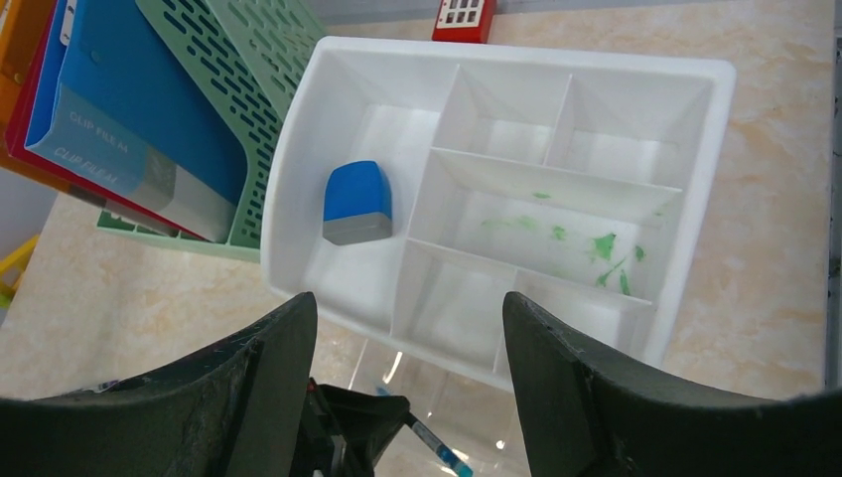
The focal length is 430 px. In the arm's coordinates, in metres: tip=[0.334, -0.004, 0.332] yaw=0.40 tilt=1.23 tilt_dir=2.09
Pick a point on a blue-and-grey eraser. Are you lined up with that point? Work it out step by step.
Blue-and-grey eraser: at (357, 193)
Where the gripper would land if lowered vertically: (474, 337)
Error right in the image ≈ -0.070 m
Error up in the image ≈ 0.094 m
Image right, in the arm's axes = (cos(yaw), sin(yaw)) = (cos(0.40), sin(0.40)) = (0.921, 0.389)
Image up, in the arm's axes = (-sin(yaw), cos(yaw)) = (-0.389, 0.921)
Move = error right × image right + error up × image up = -0.070 × (0.921, 0.389) + 0.094 × (-0.389, 0.921) = (-0.101, 0.059) m
Goal = tip + move = (0.334, -0.004) + (-0.101, 0.059) = (0.233, 0.055) m
Distance to move = √((-0.101)² + 0.059²) = 0.117 m
Lined up (within 0.02 m)? 0.117 ≥ 0.02, so no
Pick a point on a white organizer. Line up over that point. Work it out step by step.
White organizer: at (589, 223)
Where the gripper would land if lowered vertically: (474, 337)
Error right in the image ≈ 0.070 m
Error up in the image ≈ 0.063 m
Image right, in the arm's axes = (cos(yaw), sin(yaw)) = (cos(0.40), sin(0.40)) = (0.921, 0.389)
Image up, in the arm's axes = (-sin(yaw), cos(yaw)) = (-0.389, 0.921)
Move = error right × image right + error up × image up = 0.070 × (0.921, 0.389) + 0.063 × (-0.389, 0.921) = (0.040, 0.085) m
Goal = tip + move = (0.334, -0.004) + (0.040, 0.085) = (0.374, 0.081) m
Distance to move = √(0.040² + 0.085²) = 0.094 m
Lined up already (within 0.02 m)? 0.094 ≥ 0.02, so no
